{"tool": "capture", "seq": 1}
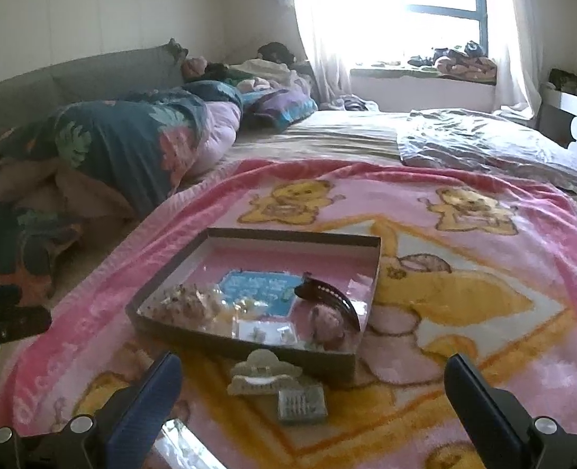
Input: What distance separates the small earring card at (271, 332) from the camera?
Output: ~346 mm
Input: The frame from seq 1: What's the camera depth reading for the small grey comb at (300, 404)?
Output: ~259 mm
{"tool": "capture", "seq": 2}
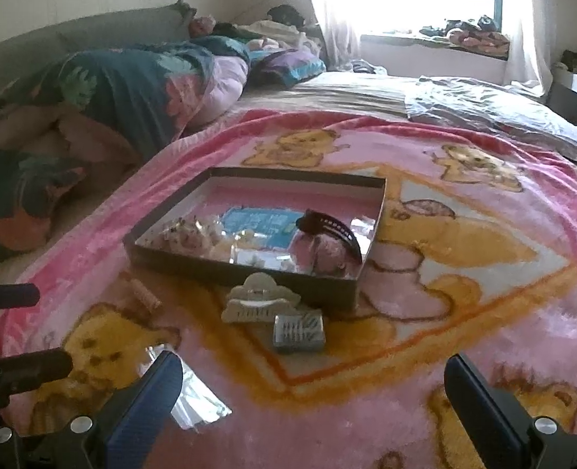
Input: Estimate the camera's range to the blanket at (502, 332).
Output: ~253 mm
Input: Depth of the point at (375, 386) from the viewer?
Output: ~229 mm
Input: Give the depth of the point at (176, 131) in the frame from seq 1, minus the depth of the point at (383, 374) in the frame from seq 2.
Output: 485 mm
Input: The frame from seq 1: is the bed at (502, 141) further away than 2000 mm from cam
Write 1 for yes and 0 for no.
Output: 0
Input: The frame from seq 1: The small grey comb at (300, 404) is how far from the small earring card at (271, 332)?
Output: ~100 mm
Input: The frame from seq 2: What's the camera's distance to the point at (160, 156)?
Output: ~654 mm
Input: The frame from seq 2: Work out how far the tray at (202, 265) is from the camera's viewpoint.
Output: ~336 mm
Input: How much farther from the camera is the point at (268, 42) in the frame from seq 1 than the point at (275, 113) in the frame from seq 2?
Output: 1748 mm
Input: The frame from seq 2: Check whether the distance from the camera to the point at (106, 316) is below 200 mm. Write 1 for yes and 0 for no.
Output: 0
